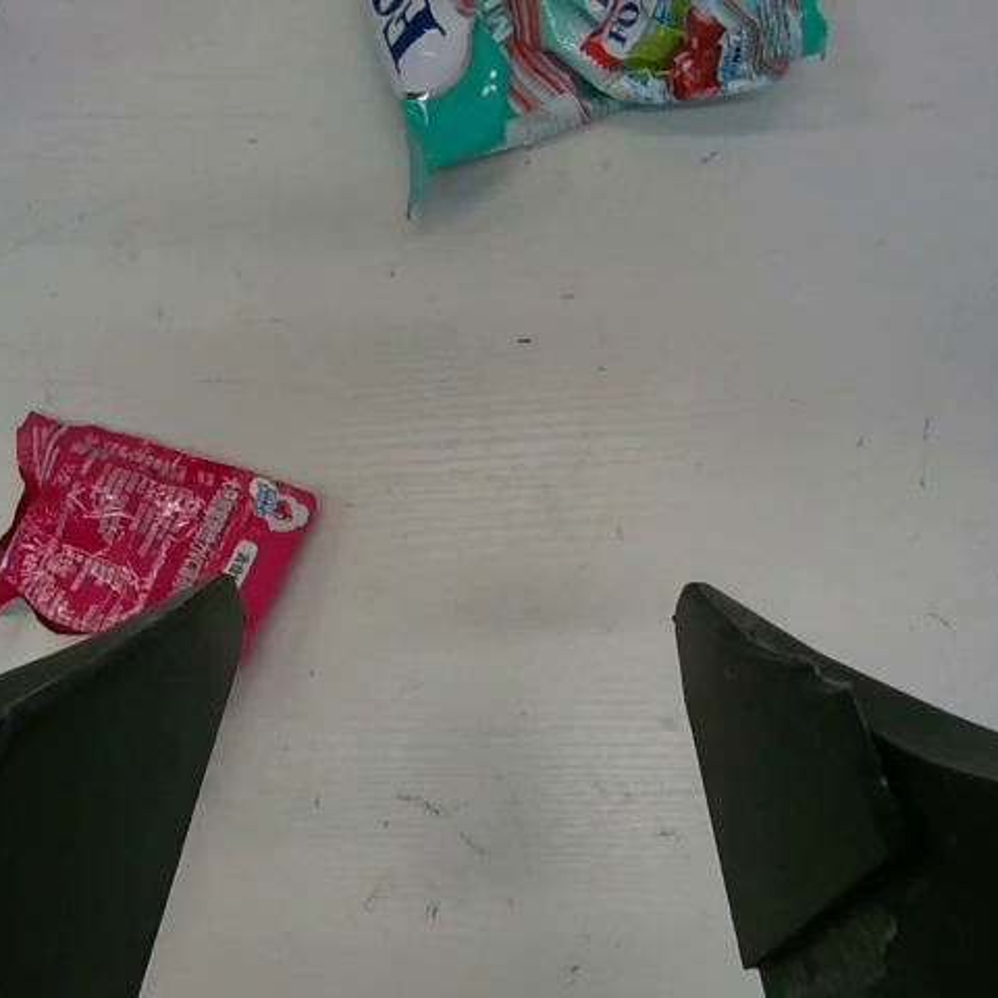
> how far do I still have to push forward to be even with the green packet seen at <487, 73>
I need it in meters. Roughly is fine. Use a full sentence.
Along where the gripper points, the separation between its tips and the green packet seen at <487, 73> is 0.18m.
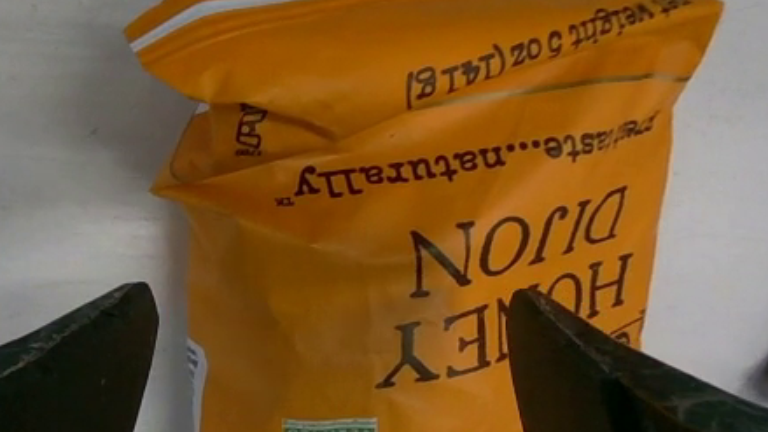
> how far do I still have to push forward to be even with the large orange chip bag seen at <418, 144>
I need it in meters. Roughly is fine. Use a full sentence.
Along where the gripper points, the separation between its tips and the large orange chip bag seen at <418, 144> is 0.04m.
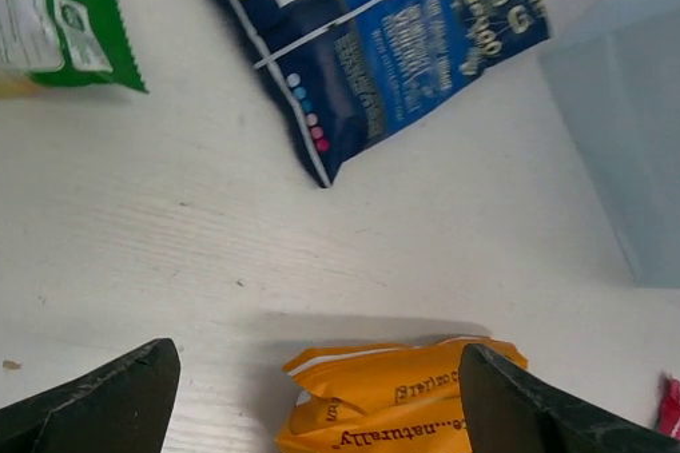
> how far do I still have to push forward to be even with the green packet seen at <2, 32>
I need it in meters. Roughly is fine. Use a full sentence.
Along where the gripper points, the separation between its tips and the green packet seen at <2, 32> is 0.11m.
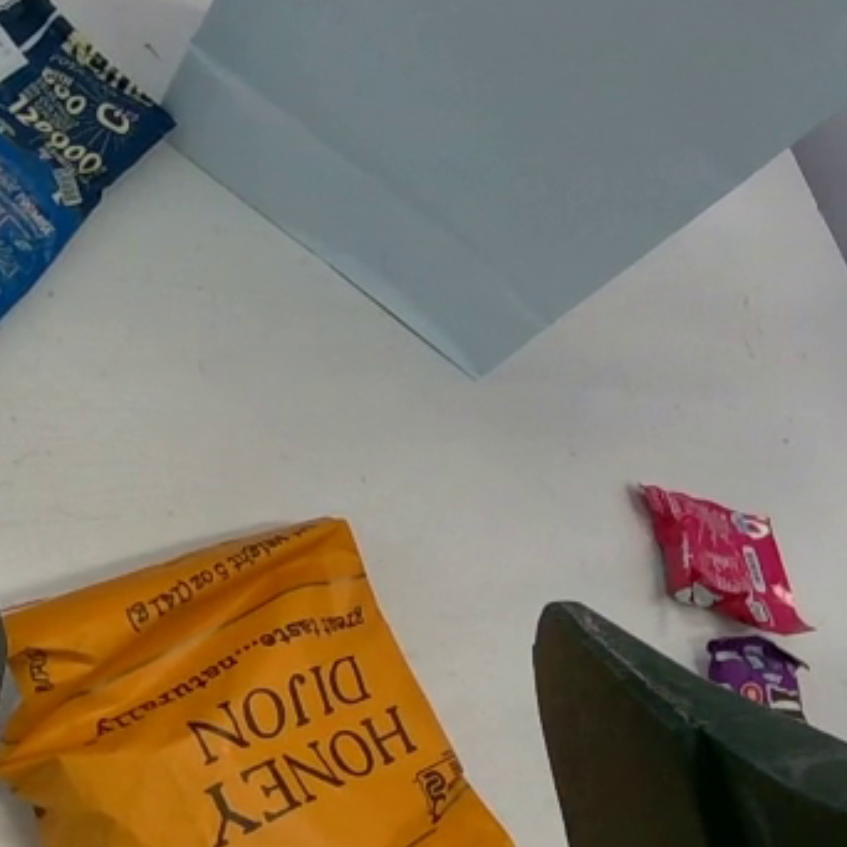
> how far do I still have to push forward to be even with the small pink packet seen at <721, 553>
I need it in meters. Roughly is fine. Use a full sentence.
Along where the gripper points, the separation between its tips and the small pink packet seen at <721, 553> is 0.24m.
